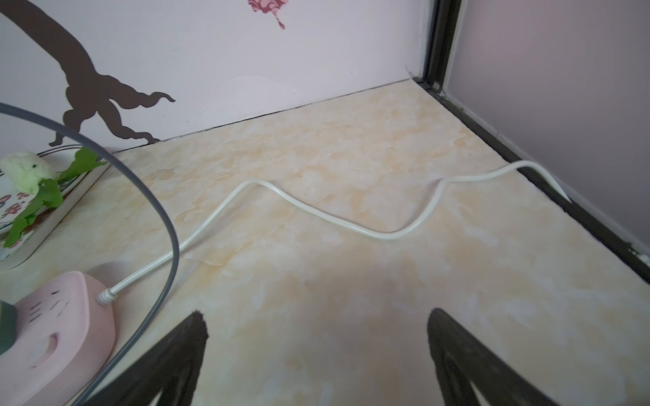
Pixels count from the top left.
The side of the gripper that the pink power strip is on is the left.
The approach depth from the fingertips to the pink power strip is about 3.3 centimetres.
For the fingers to point right at the pink power strip, the wrist-cam view says move down.
